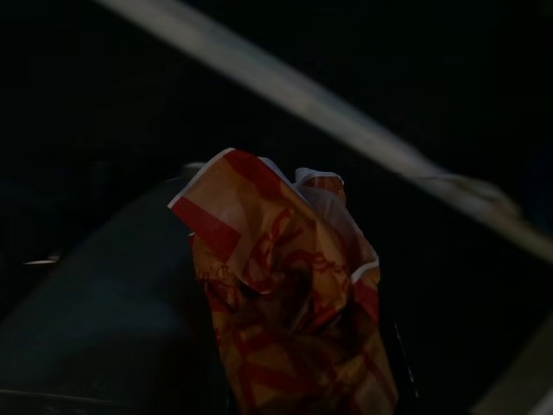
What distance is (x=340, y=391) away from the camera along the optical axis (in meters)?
0.072

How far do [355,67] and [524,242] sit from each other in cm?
50.7

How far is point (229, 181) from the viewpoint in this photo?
3.22 inches

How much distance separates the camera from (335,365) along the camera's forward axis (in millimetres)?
73

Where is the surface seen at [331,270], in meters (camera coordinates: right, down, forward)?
(0.012, 0.015, 0.076)

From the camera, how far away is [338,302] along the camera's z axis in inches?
3.00

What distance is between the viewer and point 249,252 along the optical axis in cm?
8.0

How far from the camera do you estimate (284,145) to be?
603 mm

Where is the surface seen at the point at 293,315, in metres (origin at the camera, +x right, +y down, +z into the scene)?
(0.004, 0.025, 0.078)

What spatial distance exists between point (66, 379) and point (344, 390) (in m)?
0.102

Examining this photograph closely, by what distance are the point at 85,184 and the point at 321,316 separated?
666 mm

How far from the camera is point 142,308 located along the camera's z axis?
0.505 ft

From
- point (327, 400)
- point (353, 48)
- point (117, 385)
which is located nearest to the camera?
point (327, 400)

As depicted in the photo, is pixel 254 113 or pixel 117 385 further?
pixel 254 113

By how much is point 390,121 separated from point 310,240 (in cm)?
57.8

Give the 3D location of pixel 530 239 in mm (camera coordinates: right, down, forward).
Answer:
(526, 73, 712)

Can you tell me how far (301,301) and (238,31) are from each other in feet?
1.944

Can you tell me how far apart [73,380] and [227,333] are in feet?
0.258

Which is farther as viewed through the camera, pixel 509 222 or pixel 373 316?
pixel 509 222

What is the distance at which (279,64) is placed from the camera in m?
0.583

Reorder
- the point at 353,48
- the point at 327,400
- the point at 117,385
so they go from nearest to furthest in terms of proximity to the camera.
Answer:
the point at 327,400
the point at 117,385
the point at 353,48

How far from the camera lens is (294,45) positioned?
0.577 meters

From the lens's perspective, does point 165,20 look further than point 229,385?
Yes
